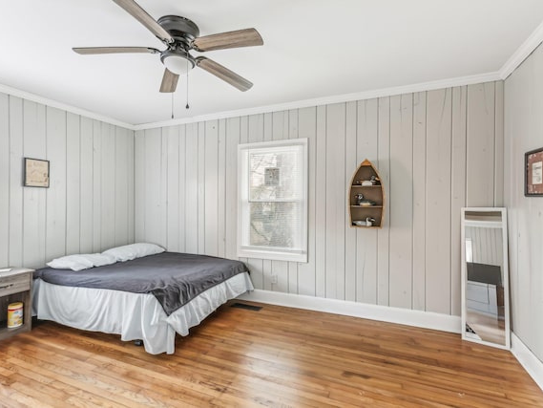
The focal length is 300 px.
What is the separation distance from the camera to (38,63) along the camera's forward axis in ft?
8.82

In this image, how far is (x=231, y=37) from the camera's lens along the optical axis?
71.1 inches

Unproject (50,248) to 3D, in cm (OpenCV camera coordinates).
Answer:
(-270, 55, 367)

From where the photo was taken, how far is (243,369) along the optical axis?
2.40m

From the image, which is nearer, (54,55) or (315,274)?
(54,55)

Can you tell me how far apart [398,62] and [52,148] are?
397 centimetres

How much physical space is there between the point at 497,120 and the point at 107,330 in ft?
13.9

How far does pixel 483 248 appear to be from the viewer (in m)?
2.93

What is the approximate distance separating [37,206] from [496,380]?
4.79m

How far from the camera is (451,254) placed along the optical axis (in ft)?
10.2

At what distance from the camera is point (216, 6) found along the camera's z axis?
6.23ft

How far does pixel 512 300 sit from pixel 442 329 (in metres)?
0.71

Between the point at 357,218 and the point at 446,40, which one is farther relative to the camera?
the point at 357,218

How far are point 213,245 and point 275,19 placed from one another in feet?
9.77

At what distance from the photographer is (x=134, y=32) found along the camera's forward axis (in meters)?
2.19

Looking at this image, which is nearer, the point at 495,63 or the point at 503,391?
the point at 503,391

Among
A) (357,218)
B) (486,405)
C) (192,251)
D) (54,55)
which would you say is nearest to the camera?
(486,405)

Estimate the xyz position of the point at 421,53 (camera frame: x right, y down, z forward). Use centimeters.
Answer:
(124, -125, 252)

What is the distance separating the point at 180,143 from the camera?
448 cm

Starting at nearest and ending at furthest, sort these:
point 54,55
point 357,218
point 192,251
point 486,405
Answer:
point 486,405 < point 54,55 < point 357,218 < point 192,251

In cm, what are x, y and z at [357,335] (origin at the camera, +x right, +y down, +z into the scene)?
(85, 131, 302)

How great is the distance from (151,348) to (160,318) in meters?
0.25

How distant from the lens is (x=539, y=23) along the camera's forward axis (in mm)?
2113
